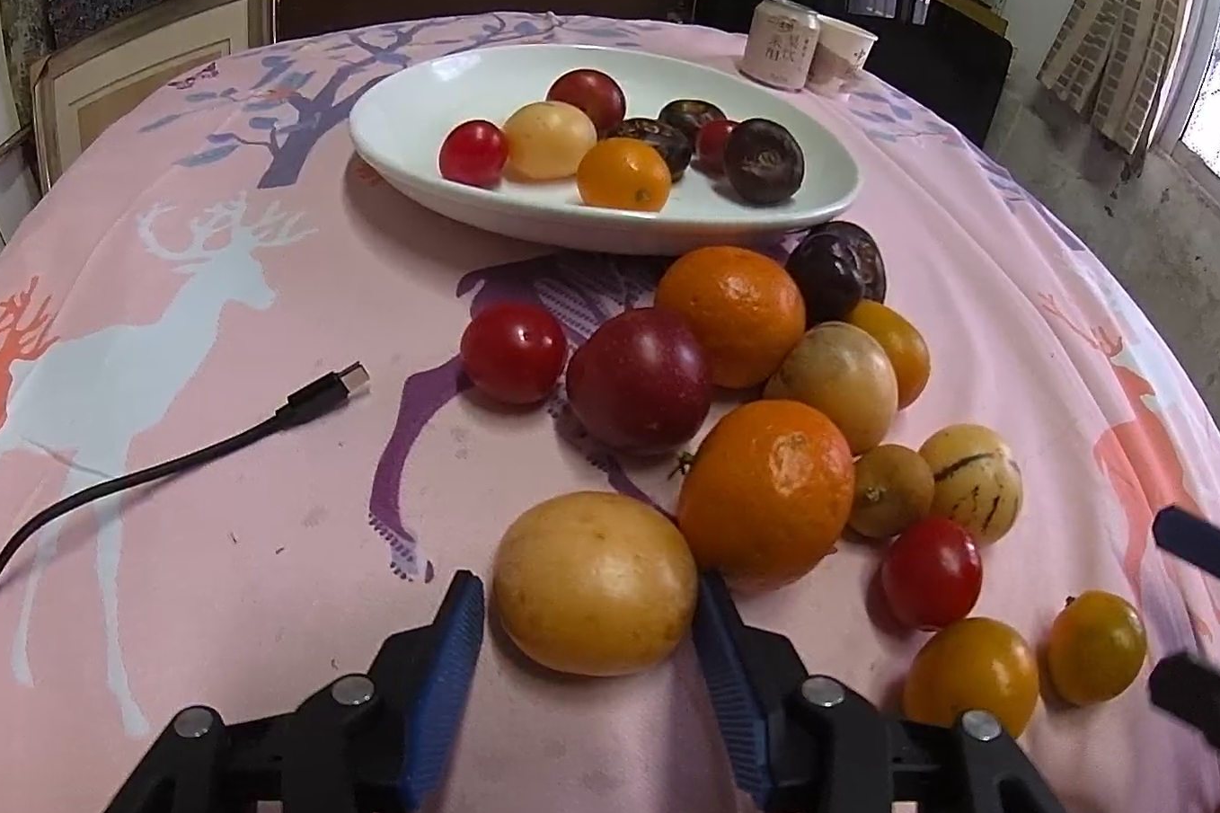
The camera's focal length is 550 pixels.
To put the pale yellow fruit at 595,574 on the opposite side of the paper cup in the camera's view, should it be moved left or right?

right

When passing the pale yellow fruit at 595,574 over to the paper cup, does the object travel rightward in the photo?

yes

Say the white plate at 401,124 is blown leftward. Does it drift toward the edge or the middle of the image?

the edge

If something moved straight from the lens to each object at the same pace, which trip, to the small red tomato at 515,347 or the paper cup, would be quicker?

the small red tomato

